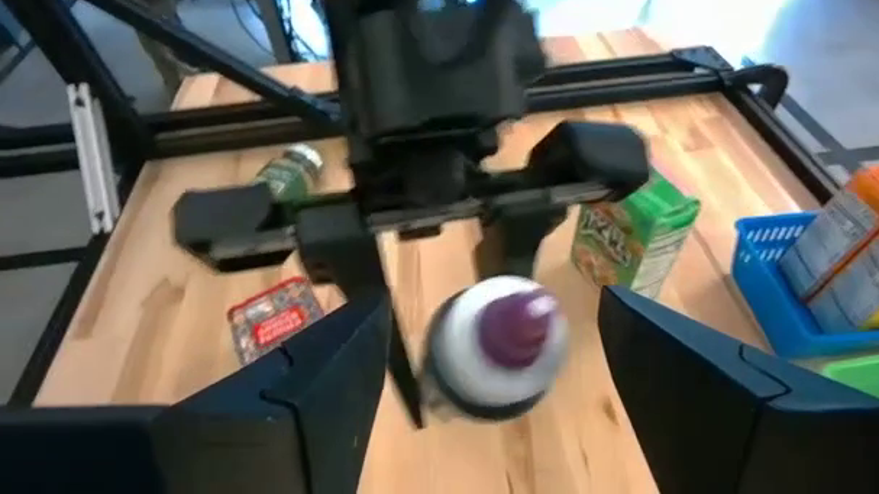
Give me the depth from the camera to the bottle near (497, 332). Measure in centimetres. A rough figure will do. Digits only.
10
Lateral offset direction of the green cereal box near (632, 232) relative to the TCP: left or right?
right
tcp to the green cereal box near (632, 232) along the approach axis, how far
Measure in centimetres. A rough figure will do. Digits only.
22
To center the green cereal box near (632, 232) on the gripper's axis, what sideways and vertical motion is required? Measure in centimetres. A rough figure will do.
11 to the right / 6 down
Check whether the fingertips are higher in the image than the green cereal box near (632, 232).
no
